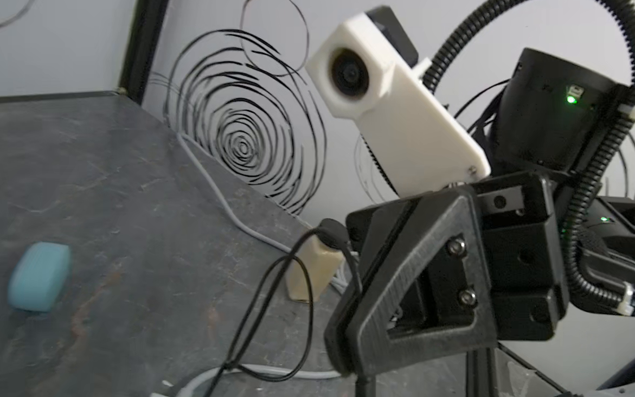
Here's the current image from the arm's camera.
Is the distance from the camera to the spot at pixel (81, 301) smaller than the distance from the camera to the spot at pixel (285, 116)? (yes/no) Yes
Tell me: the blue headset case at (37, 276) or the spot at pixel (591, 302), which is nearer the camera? The spot at pixel (591, 302) is nearer.
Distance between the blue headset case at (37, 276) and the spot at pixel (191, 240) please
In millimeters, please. It comes to 171 millimeters.
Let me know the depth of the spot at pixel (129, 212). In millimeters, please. I'd say 484 millimeters.
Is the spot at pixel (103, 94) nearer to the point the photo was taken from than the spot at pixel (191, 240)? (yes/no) No
